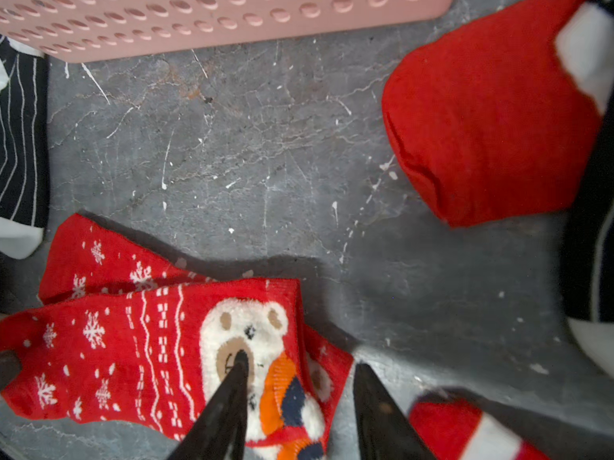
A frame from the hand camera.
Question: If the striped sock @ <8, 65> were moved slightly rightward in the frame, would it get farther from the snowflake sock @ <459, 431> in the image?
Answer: No

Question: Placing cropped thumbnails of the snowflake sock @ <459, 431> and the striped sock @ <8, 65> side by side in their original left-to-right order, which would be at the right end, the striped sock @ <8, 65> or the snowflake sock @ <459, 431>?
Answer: The snowflake sock

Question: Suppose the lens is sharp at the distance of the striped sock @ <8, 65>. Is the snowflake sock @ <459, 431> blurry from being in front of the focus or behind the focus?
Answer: In front of the focus

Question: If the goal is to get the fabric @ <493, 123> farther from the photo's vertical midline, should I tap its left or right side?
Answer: Left

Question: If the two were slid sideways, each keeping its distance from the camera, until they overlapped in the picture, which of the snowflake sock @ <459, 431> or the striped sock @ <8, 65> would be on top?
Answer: The snowflake sock

